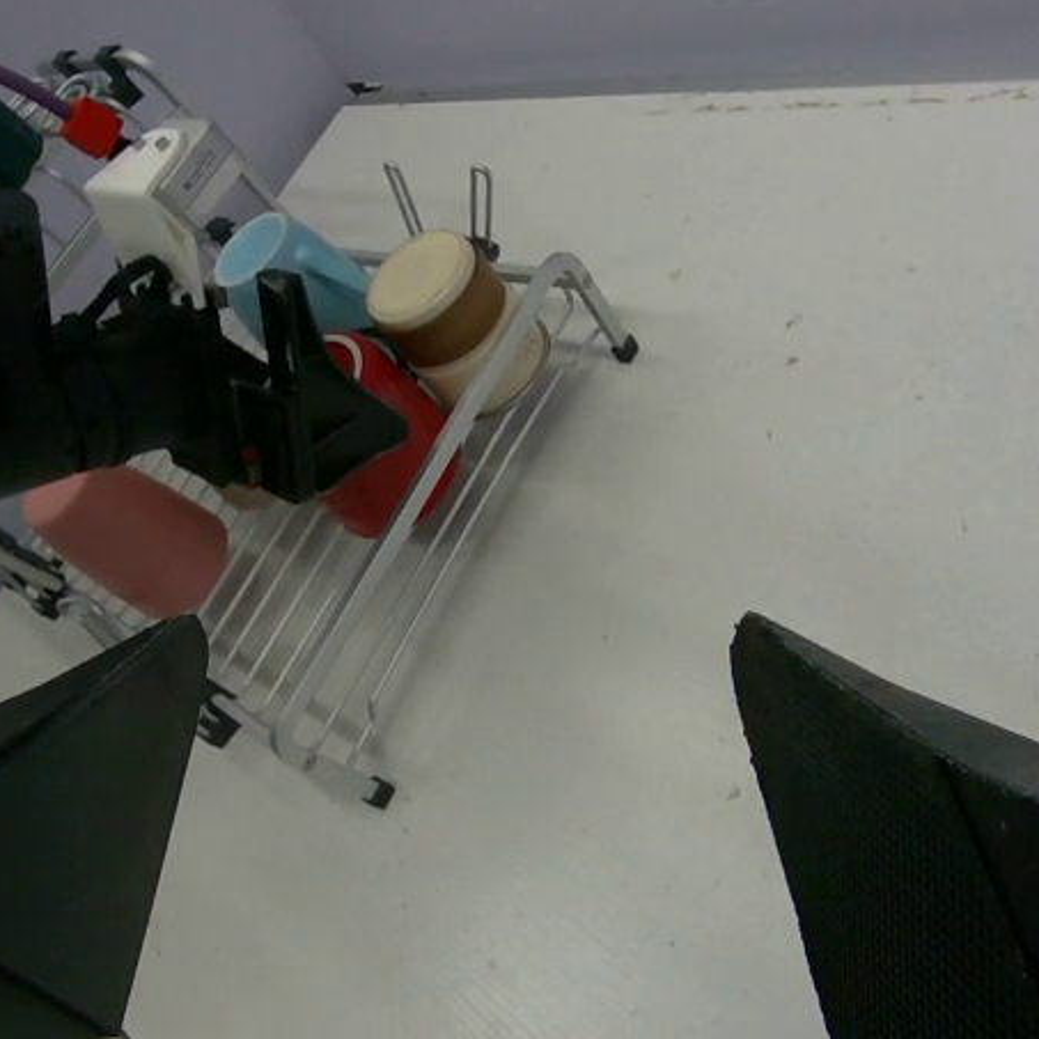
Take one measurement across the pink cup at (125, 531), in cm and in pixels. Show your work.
Physical span ~ 6.6 cm
Endpoints: (95, 579), (157, 482)
Apparent span = sqrt((157 - 95)**2 + (579 - 482)**2) = 115 px
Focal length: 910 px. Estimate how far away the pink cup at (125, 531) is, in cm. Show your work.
Depth = focal length * physical span / apparent span = 910 * 6.6 / 115 = 52.2 cm
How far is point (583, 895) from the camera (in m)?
0.405
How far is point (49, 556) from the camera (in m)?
0.686
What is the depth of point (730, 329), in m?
0.520
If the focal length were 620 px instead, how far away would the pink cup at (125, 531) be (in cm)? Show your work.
Depth = focal length * physical span / apparent span = 620 * 6.6 / 115 = 35.6 cm
